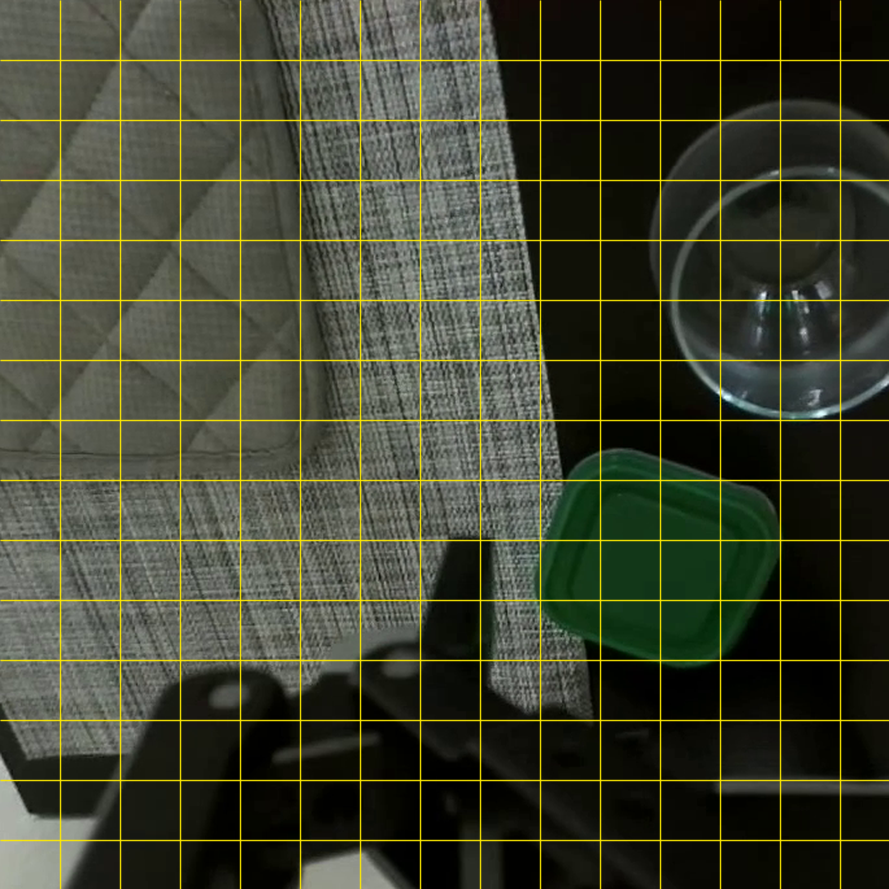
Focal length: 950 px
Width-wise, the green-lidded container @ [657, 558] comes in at 9.1 centimetres.
